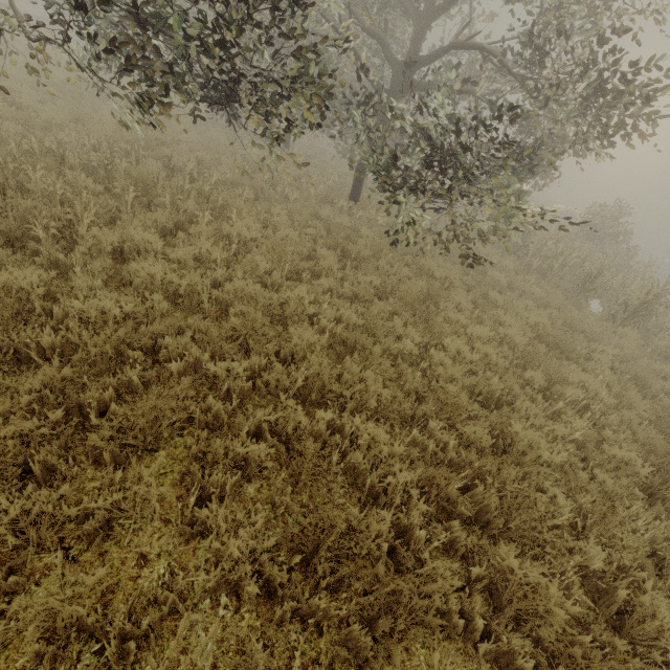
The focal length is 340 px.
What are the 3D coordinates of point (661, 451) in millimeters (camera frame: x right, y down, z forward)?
(4977, 1782, 5113)

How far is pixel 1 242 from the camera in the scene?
4.51 metres

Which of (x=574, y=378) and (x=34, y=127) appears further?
(x=34, y=127)

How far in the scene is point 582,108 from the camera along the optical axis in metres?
6.95

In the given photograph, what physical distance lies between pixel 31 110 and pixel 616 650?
1567 centimetres

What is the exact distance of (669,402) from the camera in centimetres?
671

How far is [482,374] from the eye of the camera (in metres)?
5.77

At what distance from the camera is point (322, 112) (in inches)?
220

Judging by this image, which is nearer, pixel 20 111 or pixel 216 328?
pixel 216 328

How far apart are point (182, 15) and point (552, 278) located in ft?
42.1

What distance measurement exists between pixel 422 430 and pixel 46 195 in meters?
7.36

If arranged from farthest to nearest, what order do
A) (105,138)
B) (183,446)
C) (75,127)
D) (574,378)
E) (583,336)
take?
1. (75,127)
2. (583,336)
3. (105,138)
4. (574,378)
5. (183,446)

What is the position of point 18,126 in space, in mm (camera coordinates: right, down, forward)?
(-7374, -4863, 7801)

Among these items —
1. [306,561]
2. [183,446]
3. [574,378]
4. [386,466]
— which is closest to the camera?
[306,561]

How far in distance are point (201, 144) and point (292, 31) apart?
982 cm

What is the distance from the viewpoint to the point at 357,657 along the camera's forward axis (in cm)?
250

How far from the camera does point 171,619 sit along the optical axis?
93.0 inches

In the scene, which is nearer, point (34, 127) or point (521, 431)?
point (521, 431)

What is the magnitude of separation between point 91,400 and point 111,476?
2.43 ft

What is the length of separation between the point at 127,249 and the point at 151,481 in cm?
453

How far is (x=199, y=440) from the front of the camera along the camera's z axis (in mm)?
3439

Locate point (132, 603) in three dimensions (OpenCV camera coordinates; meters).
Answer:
(-1.34, 1.78, 2.22)

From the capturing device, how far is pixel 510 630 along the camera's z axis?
9.80 ft
